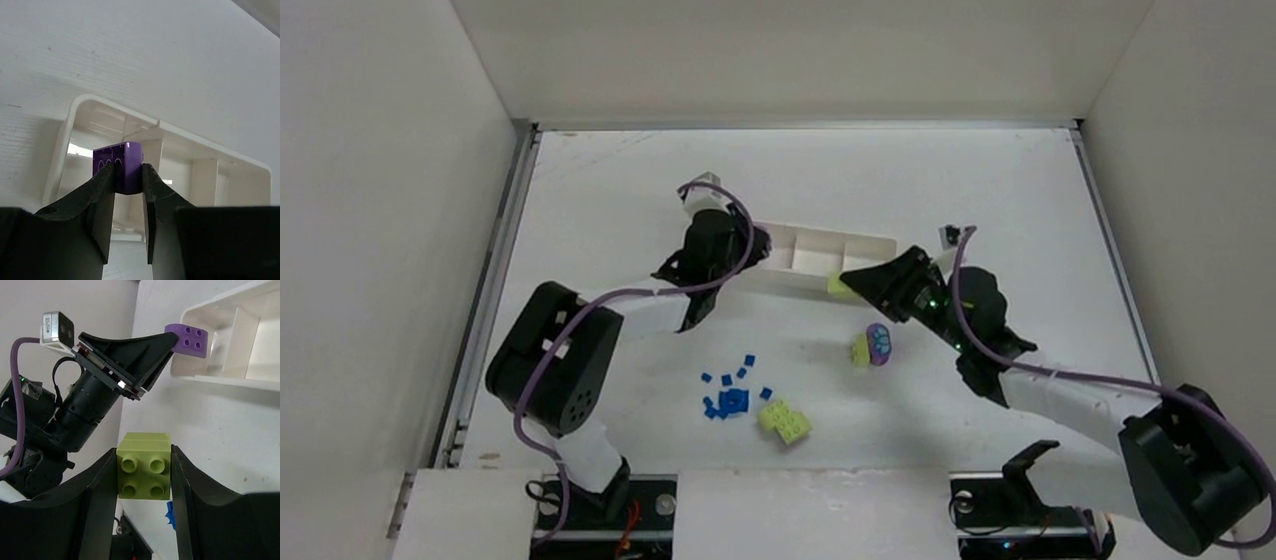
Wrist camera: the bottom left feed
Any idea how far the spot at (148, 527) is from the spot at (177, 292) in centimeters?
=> 50.3 centimetres.
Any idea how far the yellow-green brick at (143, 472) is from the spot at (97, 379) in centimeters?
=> 18.3 centimetres.
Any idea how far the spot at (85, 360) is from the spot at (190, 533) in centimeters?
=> 25.4 centimetres.
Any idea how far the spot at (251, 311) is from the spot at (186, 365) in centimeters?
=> 11.5 centimetres.
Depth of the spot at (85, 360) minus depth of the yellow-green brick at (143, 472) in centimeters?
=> 15.2 centimetres.
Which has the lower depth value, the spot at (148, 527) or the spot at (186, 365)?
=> The spot at (186, 365).
